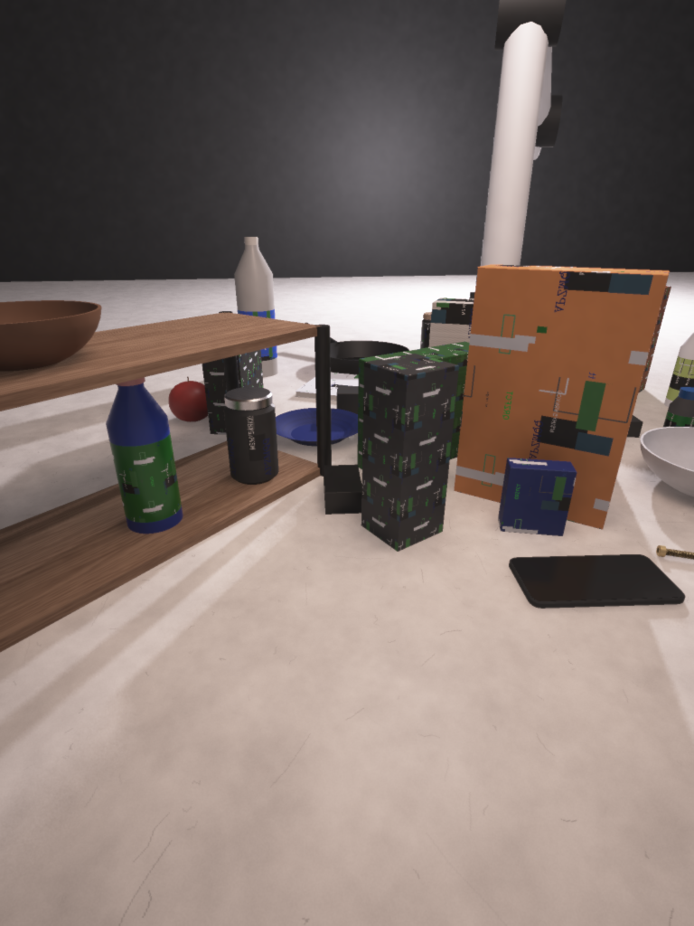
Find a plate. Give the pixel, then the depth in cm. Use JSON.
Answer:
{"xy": [306, 425], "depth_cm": 91.4}

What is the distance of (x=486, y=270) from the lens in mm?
569

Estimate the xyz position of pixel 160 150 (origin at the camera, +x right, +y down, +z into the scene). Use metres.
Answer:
(-1.189, -1.990, 3.198)

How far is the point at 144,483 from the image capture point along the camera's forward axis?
54.8 cm

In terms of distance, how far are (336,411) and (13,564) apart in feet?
1.854

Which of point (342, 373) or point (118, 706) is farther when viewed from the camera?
point (342, 373)

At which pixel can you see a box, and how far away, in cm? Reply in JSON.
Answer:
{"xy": [342, 489], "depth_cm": 63.1}

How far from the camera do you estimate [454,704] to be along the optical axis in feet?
1.258

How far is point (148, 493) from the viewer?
0.554 m

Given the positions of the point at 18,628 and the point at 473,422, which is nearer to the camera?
the point at 18,628

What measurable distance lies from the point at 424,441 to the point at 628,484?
14.85 inches

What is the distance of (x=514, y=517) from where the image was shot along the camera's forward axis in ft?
1.943

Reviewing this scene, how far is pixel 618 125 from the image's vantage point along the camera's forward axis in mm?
3681

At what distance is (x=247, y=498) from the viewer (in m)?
0.650

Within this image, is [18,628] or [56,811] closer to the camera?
[56,811]

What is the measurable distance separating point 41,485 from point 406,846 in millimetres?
653

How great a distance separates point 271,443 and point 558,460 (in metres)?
0.363

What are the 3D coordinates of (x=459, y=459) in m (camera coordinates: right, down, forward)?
(0.151, -0.004, 0.674)

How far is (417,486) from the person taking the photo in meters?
0.545
